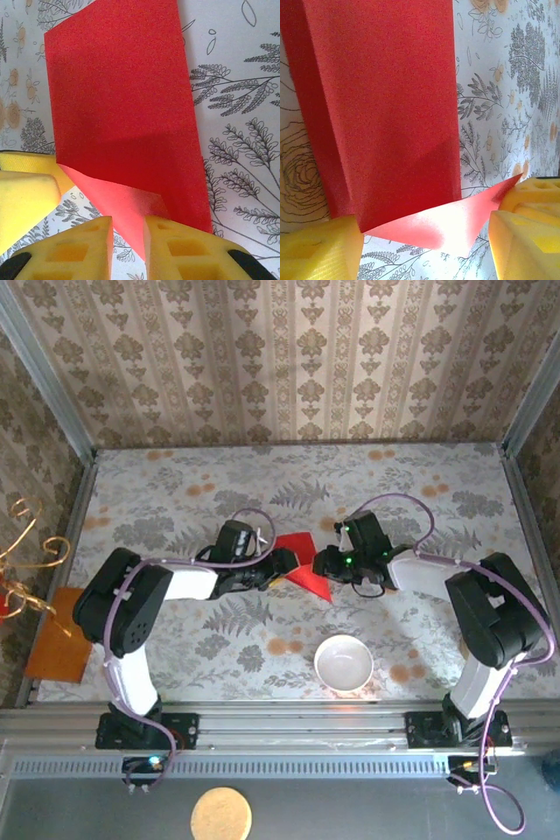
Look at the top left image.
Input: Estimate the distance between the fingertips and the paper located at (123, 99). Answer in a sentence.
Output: The separation between the fingertips and the paper located at (123, 99) measures 77 millimeters.
